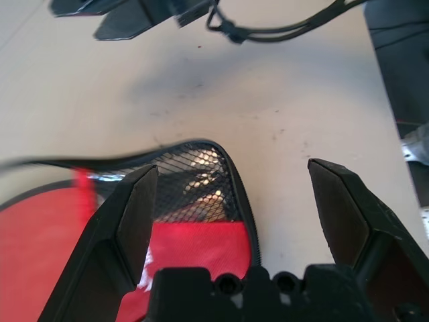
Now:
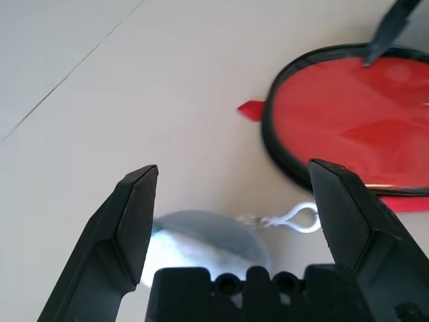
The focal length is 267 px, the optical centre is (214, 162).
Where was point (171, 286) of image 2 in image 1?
on the gripper
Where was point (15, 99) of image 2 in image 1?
out of view
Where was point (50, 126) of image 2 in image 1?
out of view
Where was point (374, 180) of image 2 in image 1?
hidden
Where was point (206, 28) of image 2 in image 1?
[7, 141]
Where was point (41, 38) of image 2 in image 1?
out of view
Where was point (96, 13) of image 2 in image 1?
out of view
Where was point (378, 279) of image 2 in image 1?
on the gripper
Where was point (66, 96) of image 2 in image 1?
out of view
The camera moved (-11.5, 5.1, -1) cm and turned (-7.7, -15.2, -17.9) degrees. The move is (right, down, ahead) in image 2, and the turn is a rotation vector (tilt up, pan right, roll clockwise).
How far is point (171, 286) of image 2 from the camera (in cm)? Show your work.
Same point in image 1: it moves with the camera, so can't triangulate
Depth ≈ 6.1 cm
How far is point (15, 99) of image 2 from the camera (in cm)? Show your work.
Same point in image 1: out of view, so can't triangulate
Depth ≈ 34.3 cm
